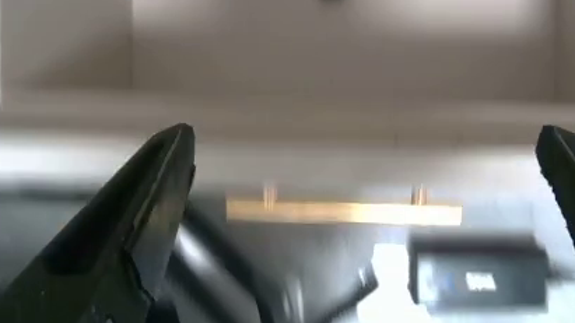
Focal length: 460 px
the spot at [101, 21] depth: 321 mm
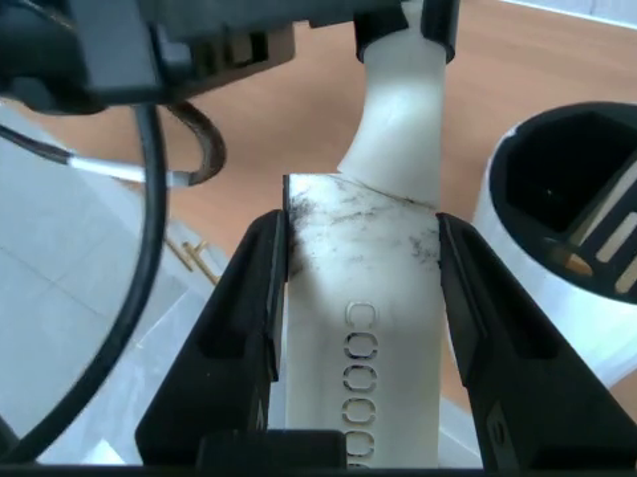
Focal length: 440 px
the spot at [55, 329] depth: 1071 mm
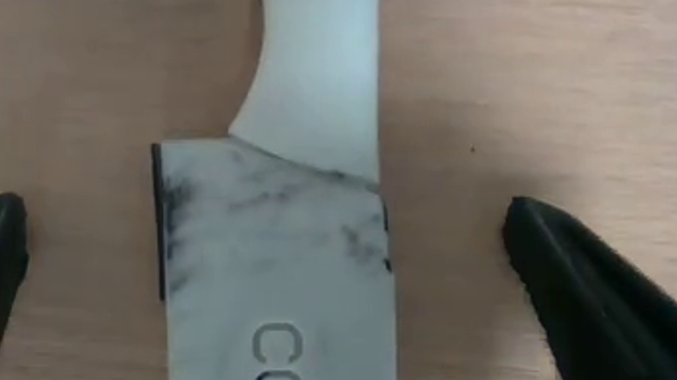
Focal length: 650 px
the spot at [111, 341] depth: 131 mm
